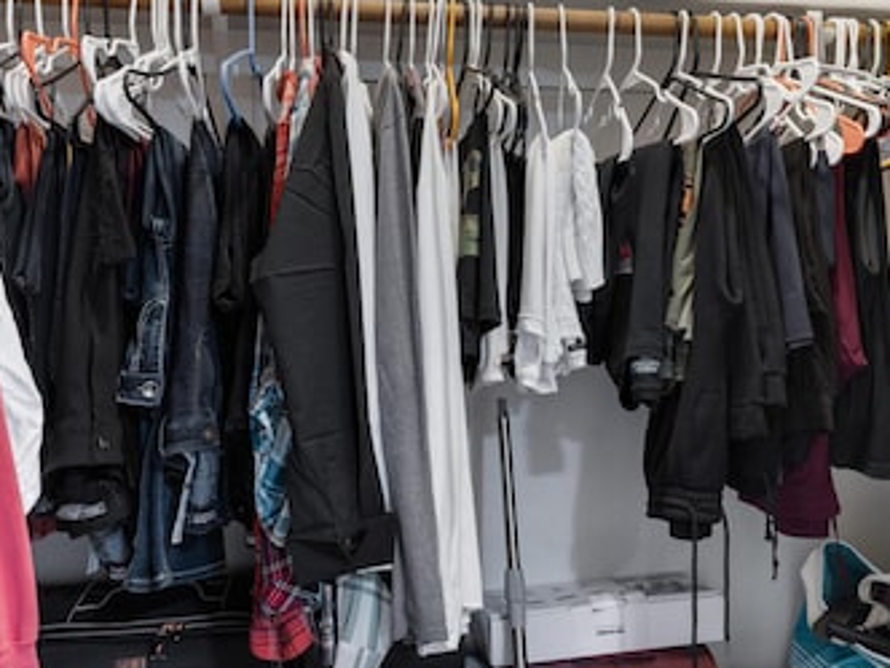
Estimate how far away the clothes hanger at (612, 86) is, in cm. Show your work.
Edge pixels: (605, 12), (624, 159)
Real size ≈ 30.8 cm
Size in pixels = √((624 − 605)² + (159 − 12)²) = 148 px
Focal length ≈ 820 px
Distance = focal length × real size / size in pixels = 820 × 30.8 / 148 = 170.6 cm
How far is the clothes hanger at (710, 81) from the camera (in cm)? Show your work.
Edge pixels: (684, 10), (702, 135)
Real size ≈ 20.3 cm
Size in pixels = √((702 − 684)² + (135 − 10)²) = 126 px
Distance = focal length × real size / size in pixels = 820 × 20.3 / 126 = 132.1 cm
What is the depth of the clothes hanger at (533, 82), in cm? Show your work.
Edge pixels: (527, 3), (542, 141)
Real size ≈ 22.7 cm
Size in pixels = √((542 − 527)² + (141 − 3)²) = 139 px
Distance = focal length × real size / size in pixels = 820 × 22.7 / 139 = 133.9 cm
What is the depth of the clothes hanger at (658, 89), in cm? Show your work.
Edge pixels: (642, 13), (669, 139)
Real size ≈ 21.4 cm
Size in pixels = √((669 − 642)² + (139 − 13)²) = 129 px
Distance = focal length × real size / size in pixels = 820 × 21.4 / 129 = 136.0 cm
